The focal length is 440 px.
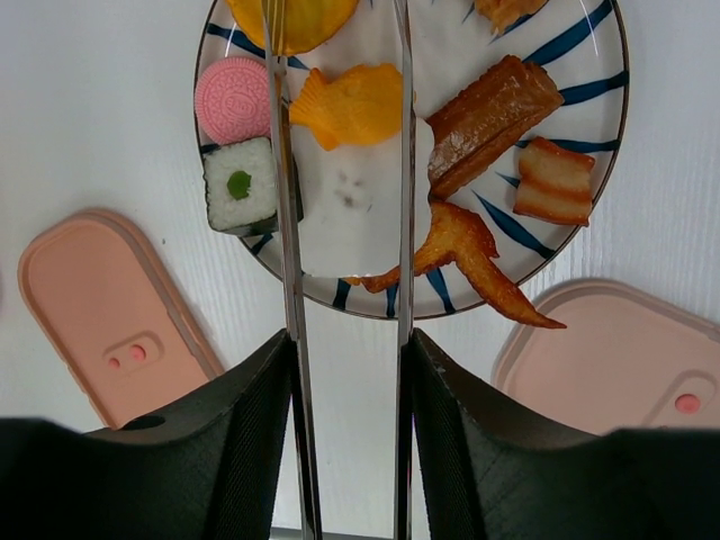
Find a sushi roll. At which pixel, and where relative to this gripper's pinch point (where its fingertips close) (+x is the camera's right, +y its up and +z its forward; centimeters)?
(242,186), offset (-5.2, 6.1, 5.9)

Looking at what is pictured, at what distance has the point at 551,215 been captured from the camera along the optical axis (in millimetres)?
200

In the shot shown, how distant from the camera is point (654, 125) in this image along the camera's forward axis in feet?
0.66

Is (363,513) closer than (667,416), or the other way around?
(667,416)

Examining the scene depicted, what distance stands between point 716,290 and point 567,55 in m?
0.14

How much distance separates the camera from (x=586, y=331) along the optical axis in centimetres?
23.0

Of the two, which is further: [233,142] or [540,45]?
[233,142]

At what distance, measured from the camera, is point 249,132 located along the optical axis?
0.721ft

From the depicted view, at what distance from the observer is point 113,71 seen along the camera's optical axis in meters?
0.24

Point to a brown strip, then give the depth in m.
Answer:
(491,108), 0.192 m

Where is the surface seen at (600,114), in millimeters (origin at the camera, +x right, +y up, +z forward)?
(107, 71, 195)

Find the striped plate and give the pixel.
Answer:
[497,230]

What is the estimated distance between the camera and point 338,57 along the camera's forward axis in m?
0.21

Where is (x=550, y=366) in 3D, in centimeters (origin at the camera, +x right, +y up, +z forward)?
(10.5, -5.1, 24.0)

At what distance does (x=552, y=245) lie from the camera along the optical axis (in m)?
0.21

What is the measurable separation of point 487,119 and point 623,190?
7.9 cm

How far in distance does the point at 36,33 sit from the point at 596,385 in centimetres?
36.7

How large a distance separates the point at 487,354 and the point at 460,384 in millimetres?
163

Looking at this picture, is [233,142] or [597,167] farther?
[233,142]

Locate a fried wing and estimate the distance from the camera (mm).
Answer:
(473, 253), 206 mm

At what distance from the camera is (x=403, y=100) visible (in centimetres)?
19.0
